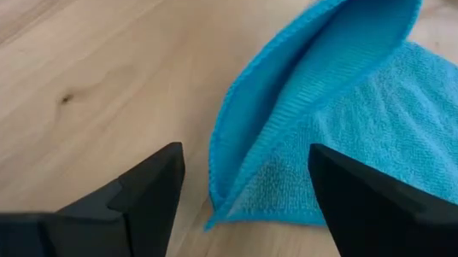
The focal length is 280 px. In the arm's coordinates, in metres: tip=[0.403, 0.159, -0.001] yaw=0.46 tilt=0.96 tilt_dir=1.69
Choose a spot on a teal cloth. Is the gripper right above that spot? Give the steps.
Teal cloth: pixel (408, 117)
Going straight down, the gripper lands at: (241, 161)
Offset right in the image ≈ 0.130 m
Offset up in the image ≈ 0.052 m
Image right, in the arm's axes = (cos(yaw), sin(yaw)) = (cos(0.46), sin(0.46)) = (0.896, 0.444)
Image up, in the arm's axes = (-sin(yaw), cos(yaw)) = (-0.444, 0.896)
Move = offset right × image right + offset up × image up = 0.130 × (0.896, 0.444) + 0.052 × (-0.444, 0.896) = (0.093, 0.104) m
New position = tip + move = (0.403, 0.159) + (0.093, 0.104) = (0.496, 0.263) m
Length of the move = √(0.093² + 0.104²) = 0.140 m
Lined up (within 0.02 m)? 0.140 ≥ 0.02, so no
